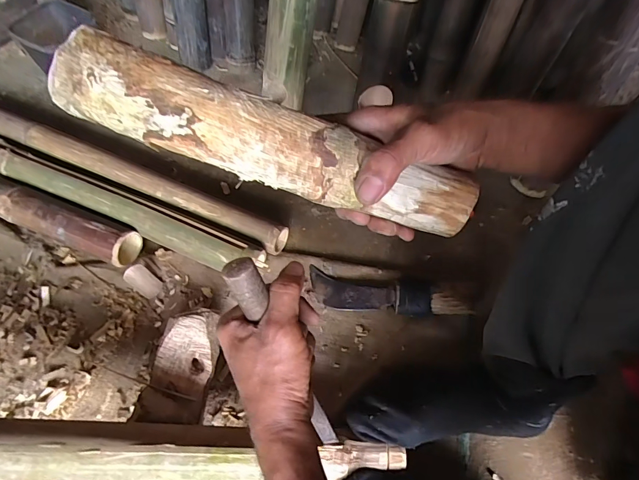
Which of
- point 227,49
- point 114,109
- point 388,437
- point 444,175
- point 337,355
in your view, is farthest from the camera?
point 227,49

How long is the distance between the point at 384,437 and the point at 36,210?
558 mm

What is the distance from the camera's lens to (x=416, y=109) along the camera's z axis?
281mm

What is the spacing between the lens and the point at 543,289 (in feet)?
1.01

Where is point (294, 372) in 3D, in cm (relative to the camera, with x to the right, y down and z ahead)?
(-1.8, 9.7, 27.7)

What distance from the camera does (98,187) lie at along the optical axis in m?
0.57

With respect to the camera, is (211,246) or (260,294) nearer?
(260,294)

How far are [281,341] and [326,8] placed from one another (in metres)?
0.77

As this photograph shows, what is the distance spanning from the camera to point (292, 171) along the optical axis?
27.6 centimetres

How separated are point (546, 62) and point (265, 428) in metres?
0.70

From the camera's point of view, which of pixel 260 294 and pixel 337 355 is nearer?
pixel 260 294

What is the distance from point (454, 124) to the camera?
0.889 ft

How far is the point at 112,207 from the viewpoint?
553 millimetres

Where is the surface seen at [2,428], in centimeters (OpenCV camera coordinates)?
(-30.9, 18.3, 36.8)

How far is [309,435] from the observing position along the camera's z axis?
10.69 inches

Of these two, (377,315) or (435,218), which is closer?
(435,218)

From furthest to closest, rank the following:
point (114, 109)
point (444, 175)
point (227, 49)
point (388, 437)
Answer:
1. point (227, 49)
2. point (388, 437)
3. point (444, 175)
4. point (114, 109)

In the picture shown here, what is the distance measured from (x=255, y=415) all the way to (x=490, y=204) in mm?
531

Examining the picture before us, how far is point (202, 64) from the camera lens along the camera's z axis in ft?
2.42

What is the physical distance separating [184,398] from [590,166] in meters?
0.45

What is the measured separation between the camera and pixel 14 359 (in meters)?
0.49

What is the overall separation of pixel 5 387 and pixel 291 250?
0.41 metres

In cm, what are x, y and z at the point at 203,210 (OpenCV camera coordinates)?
(-17.7, -4.5, 57.3)
